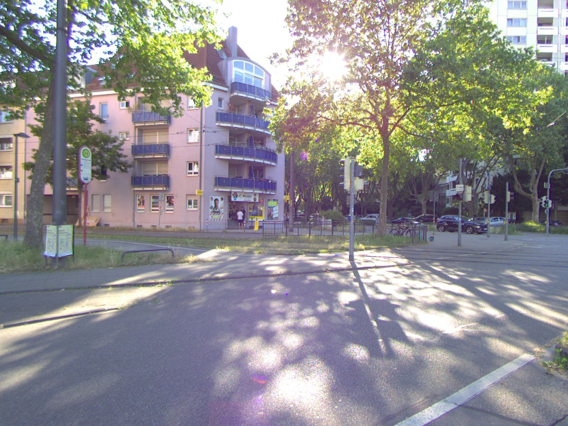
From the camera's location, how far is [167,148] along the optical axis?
3176 centimetres

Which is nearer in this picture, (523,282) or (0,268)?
(523,282)

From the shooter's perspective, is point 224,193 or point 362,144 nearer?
point 362,144

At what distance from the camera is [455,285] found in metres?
7.90

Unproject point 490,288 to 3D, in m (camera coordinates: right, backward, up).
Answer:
(4.44, -7.55, -1.56)

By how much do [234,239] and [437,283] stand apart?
41.4 ft

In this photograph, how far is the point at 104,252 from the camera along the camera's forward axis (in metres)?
11.7

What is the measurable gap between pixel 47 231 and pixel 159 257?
3.09m

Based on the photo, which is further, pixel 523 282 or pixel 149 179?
pixel 149 179

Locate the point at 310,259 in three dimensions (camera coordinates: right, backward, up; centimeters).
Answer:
(85, -1161, -146)

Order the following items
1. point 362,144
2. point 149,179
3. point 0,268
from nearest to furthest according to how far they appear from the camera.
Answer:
point 0,268 < point 362,144 < point 149,179

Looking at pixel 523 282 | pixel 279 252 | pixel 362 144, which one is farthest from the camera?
pixel 362 144

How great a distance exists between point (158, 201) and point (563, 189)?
167 feet

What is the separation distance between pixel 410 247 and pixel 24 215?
15309 millimetres

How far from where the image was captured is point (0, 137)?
38.0 m

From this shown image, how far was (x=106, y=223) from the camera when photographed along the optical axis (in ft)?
99.3

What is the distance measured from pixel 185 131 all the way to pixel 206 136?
1.98 meters

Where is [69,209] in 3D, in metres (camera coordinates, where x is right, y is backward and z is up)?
(-24.62, -42.28, 0.39)

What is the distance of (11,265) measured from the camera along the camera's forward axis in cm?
991

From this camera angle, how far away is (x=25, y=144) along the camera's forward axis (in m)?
36.8

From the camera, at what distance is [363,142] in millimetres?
24376

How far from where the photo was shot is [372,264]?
10895 mm

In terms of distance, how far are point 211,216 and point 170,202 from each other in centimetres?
388
